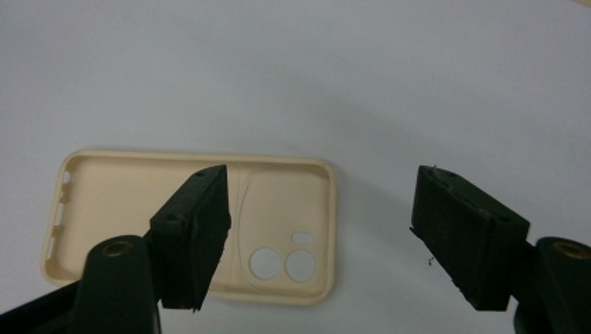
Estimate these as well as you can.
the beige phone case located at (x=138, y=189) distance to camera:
0.187m.
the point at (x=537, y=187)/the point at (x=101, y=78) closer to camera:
The point at (x=537, y=187).
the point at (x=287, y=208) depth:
0.179m.
